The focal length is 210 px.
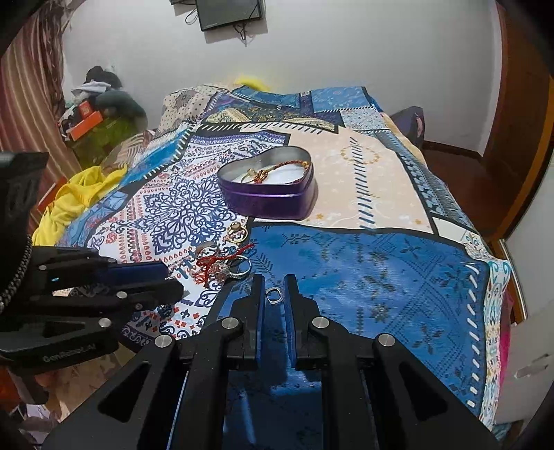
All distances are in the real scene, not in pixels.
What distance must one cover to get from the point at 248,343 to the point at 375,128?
58.5cm

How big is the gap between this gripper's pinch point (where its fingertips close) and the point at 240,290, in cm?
2.8

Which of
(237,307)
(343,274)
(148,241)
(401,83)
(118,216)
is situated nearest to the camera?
(237,307)

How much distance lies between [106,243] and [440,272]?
27.5 cm

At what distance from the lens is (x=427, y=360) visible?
0.080 meters

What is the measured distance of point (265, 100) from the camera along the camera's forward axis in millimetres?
702

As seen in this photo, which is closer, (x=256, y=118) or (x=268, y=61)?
(x=256, y=118)

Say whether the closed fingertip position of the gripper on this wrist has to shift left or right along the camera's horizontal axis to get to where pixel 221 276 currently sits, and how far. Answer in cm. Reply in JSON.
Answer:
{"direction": "left", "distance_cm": 3.7}

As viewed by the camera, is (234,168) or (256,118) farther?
(256,118)

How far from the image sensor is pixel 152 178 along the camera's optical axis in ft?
0.856

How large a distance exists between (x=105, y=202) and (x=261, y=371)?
0.260 m

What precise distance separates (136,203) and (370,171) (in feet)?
0.934

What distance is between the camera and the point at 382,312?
0.108 metres

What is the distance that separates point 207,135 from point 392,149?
14.39 inches

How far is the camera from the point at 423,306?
9.9cm

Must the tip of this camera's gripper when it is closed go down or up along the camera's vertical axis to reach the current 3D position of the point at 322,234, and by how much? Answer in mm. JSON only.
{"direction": "up", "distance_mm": 32}

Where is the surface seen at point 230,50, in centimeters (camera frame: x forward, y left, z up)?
(101.2, 26.0, 116.9)

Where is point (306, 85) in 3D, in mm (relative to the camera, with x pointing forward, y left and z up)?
(1166, -239, 946)

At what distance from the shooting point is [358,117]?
527 mm

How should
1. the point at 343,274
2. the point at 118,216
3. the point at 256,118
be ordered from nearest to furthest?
the point at 343,274 → the point at 118,216 → the point at 256,118

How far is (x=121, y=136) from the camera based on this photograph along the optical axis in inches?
50.70

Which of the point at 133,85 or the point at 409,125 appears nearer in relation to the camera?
the point at 409,125

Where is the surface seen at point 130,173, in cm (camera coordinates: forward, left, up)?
(29.5, 23.6, 9.4)

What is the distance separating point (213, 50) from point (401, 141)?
1.332 m

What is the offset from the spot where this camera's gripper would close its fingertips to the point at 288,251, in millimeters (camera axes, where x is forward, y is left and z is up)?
(29, -12, 20)

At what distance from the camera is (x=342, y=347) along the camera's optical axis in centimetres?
6.2

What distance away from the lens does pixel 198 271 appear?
0.535 ft
